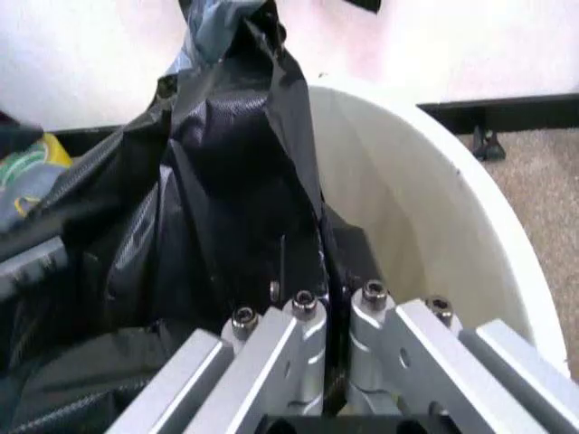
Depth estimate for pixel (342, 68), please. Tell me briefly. About 49 cm from the camera.
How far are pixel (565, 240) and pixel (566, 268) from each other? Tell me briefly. Best guess: 4 cm.
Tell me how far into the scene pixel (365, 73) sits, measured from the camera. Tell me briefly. About 49 cm.
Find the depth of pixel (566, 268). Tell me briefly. Somewhere near 40 cm.
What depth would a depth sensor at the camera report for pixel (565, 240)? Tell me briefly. It's 42 cm away.
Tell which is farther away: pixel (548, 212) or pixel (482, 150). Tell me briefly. Pixel (482, 150) is the more distant one.
